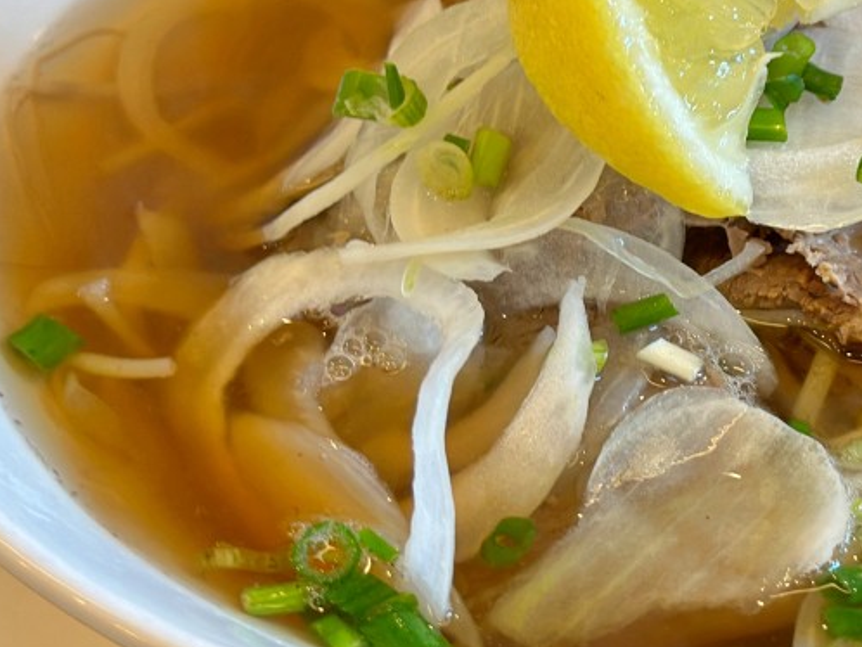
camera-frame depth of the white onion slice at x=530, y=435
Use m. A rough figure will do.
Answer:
0.20 m
